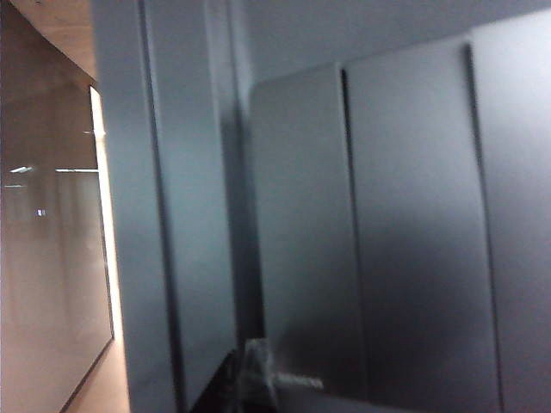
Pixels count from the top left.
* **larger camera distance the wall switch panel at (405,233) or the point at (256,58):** the point at (256,58)
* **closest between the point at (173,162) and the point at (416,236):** the point at (416,236)
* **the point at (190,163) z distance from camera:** 0.127 m
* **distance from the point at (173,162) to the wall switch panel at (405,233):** 0.077 m
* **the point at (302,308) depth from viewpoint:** 0.109 m
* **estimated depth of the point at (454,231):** 0.090 m
